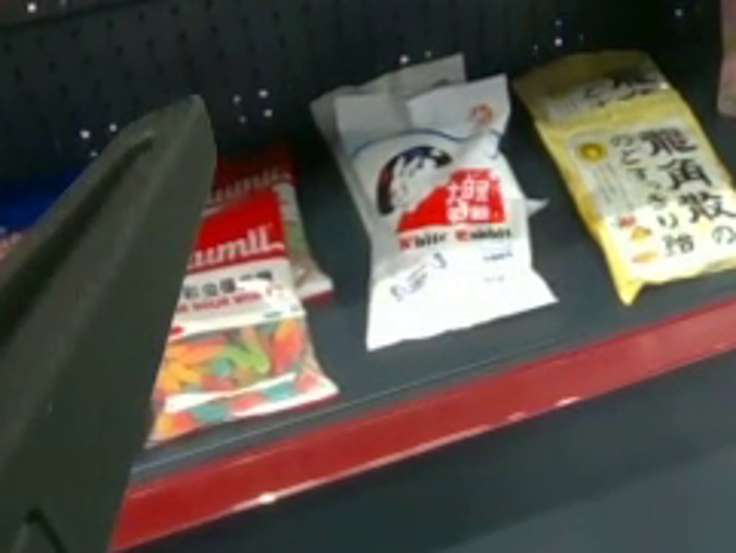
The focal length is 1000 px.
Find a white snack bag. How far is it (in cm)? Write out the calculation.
Position in the image: (438, 194)
Endpoints: (428, 92), (462, 328)
Span in pixels = sqrt((462 - 428)**2 + (328 - 92)**2) = 238 px
Real span ~ 19.3 cm
Distance from the camera = focal length * real span / span in pixels = 1000 * 19.3 / 238 = 81.1 cm
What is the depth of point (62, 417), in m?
0.082
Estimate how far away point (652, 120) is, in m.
0.883
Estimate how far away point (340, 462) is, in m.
0.699
